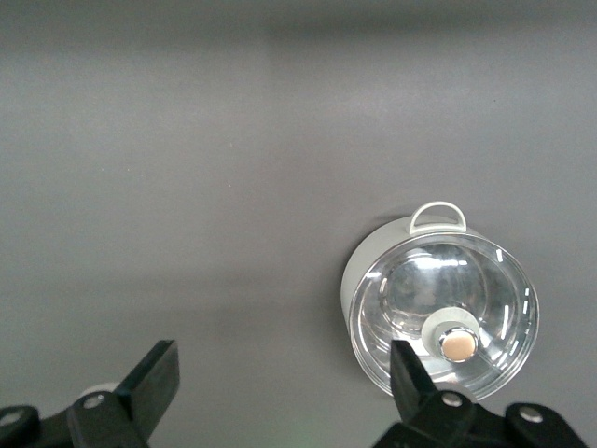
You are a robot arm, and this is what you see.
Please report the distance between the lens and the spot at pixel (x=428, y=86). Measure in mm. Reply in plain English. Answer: The spot at pixel (x=428, y=86) is at a depth of 537 millimeters.
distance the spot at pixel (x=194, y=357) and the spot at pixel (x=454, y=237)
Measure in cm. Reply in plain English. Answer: The distance separating the spot at pixel (x=194, y=357) and the spot at pixel (x=454, y=237) is roughly 46.8 centimeters.
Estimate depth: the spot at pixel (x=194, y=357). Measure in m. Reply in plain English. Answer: From where the picture was taken, the spot at pixel (x=194, y=357) is about 0.626 meters away.
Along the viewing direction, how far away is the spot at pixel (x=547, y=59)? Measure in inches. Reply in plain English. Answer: The distance from the camera to the spot at pixel (x=547, y=59) is 20.6 inches.
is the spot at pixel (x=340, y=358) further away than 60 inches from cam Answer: no
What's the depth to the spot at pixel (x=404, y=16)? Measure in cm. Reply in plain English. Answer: The spot at pixel (x=404, y=16) lies at roughly 52.1 centimeters from the camera.
